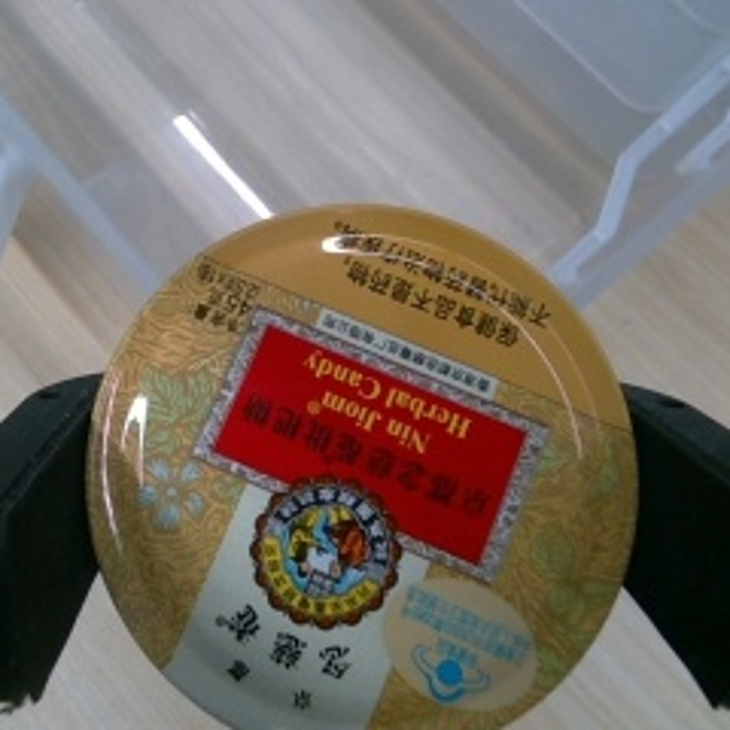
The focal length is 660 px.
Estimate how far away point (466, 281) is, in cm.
8.1
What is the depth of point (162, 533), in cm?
7.9
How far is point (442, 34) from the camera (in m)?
0.309
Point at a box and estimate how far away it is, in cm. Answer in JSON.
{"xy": [549, 120], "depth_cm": 30.0}
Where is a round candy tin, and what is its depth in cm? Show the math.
Location: (366, 463)
Endpoints: (92, 466), (634, 466)
Size in the image = 634 - 92 = 542 px
Real size: about 6.6 cm
Depth = focal length * real size / size in the image = 660 * 6.6 / 542 = 8.0 cm
